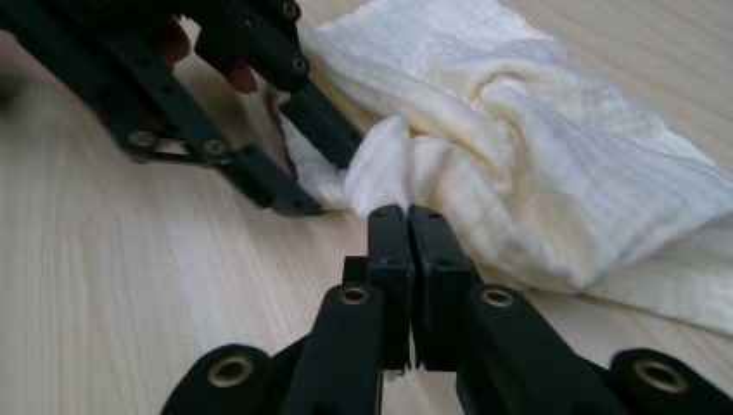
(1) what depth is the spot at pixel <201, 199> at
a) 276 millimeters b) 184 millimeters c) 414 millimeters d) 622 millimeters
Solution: b
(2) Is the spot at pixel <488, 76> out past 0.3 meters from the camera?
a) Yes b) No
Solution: b
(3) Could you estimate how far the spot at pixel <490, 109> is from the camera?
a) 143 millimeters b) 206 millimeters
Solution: a
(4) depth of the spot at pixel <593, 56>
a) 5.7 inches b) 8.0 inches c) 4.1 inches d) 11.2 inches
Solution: b
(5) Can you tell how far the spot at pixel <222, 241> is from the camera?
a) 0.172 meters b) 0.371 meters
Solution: a
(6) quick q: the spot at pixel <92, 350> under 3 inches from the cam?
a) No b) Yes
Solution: a
